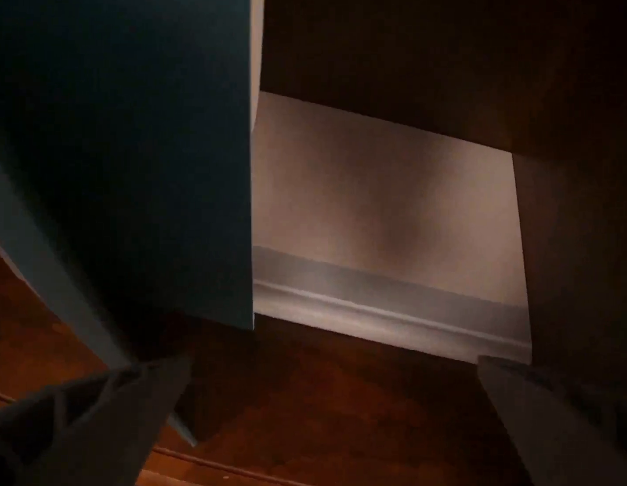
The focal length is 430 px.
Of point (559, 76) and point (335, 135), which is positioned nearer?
point (559, 76)

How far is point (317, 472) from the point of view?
21.8 centimetres

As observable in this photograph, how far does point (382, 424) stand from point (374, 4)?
277mm

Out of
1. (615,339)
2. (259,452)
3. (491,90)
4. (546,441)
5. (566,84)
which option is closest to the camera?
(546,441)

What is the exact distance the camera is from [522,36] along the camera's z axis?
0.921ft

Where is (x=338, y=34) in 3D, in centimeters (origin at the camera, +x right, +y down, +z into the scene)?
(1.8, -15.7, 31.3)

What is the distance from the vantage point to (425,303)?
0.259 meters

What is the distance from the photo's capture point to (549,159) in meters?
0.283

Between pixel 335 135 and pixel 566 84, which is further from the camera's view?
pixel 335 135

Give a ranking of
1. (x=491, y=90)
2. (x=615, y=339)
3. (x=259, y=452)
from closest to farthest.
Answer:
(x=615, y=339) → (x=259, y=452) → (x=491, y=90)

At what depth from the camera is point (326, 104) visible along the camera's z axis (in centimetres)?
36.3

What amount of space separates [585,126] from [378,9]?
6.33 inches

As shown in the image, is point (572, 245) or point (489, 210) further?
point (489, 210)

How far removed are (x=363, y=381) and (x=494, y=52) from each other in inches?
9.78

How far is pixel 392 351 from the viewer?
10.18 inches

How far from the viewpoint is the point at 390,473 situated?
22.0 centimetres

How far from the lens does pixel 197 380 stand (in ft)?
0.784

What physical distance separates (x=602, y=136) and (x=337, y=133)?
7.51 inches

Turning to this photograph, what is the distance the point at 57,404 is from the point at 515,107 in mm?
351

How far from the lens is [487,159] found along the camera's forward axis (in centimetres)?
34.7

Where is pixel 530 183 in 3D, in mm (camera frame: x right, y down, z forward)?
(162, -45, 306)

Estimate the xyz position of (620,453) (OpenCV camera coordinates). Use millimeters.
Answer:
(49, 34, 59)

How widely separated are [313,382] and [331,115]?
0.718 feet
